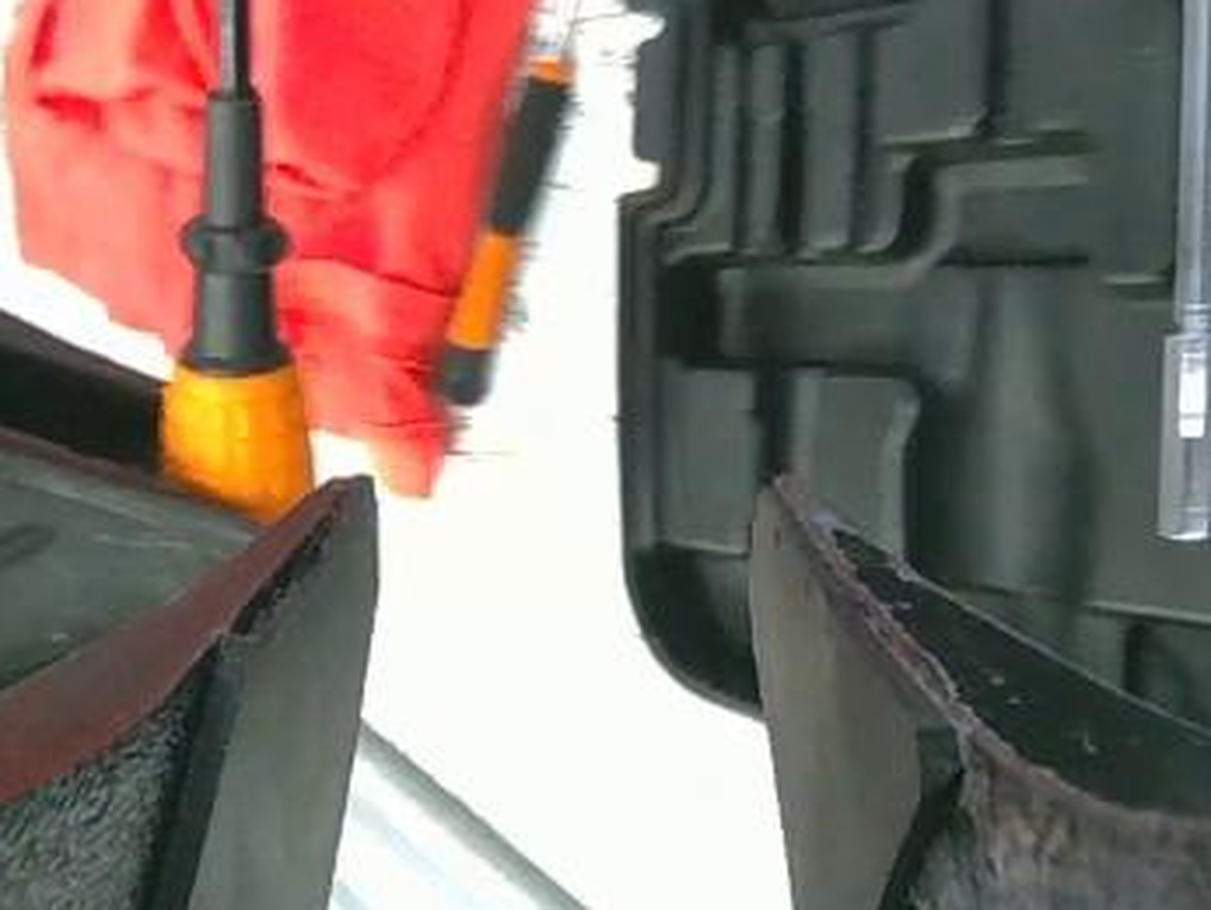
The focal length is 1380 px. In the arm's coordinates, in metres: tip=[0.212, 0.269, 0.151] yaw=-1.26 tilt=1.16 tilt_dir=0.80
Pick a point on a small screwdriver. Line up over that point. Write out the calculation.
Small screwdriver: at (502, 239)
Spot straight below the gripper: (1115, 480)
Gap right in the image ~ -0.168 m
Gap up in the image ~ 0.060 m
Image right, in the arm's axes = (cos(yaw), sin(yaw)) = (cos(-1.26), sin(-1.26)) = (0.306, -0.952)
Image up, in the arm's axes = (-sin(yaw), cos(yaw)) = (0.952, 0.306)
Move = gap right * image right + gap up * image up = -0.168 * (0.306, -0.952) + 0.060 * (0.952, 0.306) = (0.006, 0.178) m
Goal = tip + move = (0.212, 0.269) + (0.006, 0.178) = (0.218, 0.447) m
Length of the move = sqrt(0.006**2 + 0.178**2) = 0.178 m
Already lined up (within 0.02 m)? 0.178 >= 0.02, so no
